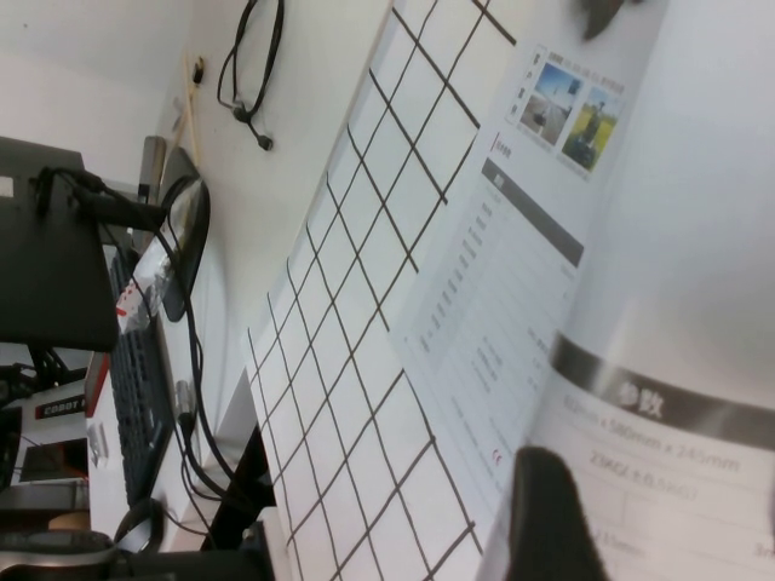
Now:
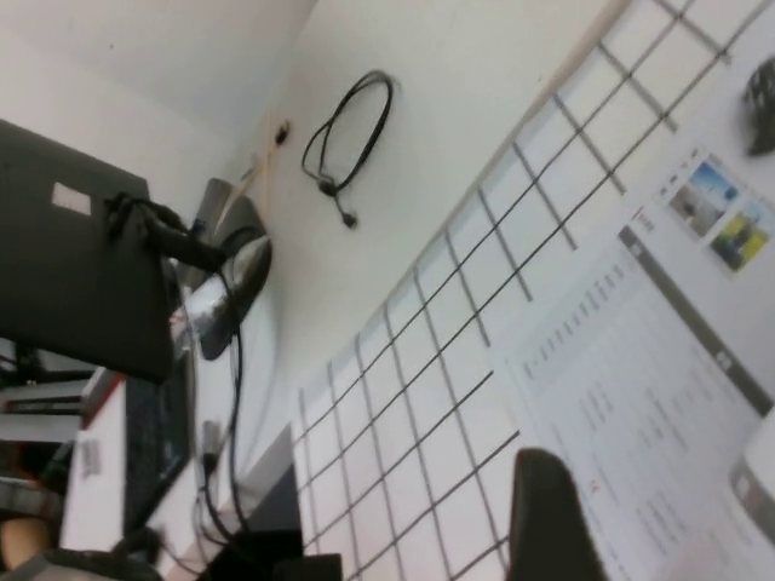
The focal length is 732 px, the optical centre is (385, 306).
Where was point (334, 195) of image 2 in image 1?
[249, 120]
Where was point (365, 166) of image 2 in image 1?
[272, 83]
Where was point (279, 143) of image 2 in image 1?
[197, 83]
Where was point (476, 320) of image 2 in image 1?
[384, 210]
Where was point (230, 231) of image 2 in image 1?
[169, 186]
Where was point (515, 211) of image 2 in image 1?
[403, 83]
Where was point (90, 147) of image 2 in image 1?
[32, 134]
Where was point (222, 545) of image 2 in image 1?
[218, 500]
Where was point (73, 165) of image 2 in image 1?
out of view
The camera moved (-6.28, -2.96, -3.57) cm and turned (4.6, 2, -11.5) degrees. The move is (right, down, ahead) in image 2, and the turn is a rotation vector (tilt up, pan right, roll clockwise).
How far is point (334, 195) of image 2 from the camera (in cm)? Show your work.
Same point in image 1: (249, 120)
Lens distortion: small
Without the rotation = (249, 120) rotated by (-4.6, -2, 11.5) degrees = (259, 155)
Disparity in x = 259 - 334 = -75 px
Pixels from centre = 259 - 385 = -126 px
Depth = (focal length × move right - pixels from centre × move ahead) / disparity = (732 × (-6.28) - (-126) × (-3.57)) / (-75) = (-4596.96 - 449.82) / (-75) = -5046.78 / (-75) = 67.3 cm
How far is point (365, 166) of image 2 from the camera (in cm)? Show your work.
Same point in image 1: (272, 83)
Lens distortion: small
Without the rotation = (272, 83) rotated by (-4.6, -2, 11.5) degrees = (289, 124)
Disparity in x = 289 - 365 = -76 px
Pixels from centre = 289 - 385 = -96 px
Depth = (focal length × move right - pixels from centre × move ahead) / disparity = (732 × (-6.28) - (-96) × (-3.57)) / (-76) = (-4596.96 - 342.72) / (-76) = -4939.68 / (-76) = 65.0 cm
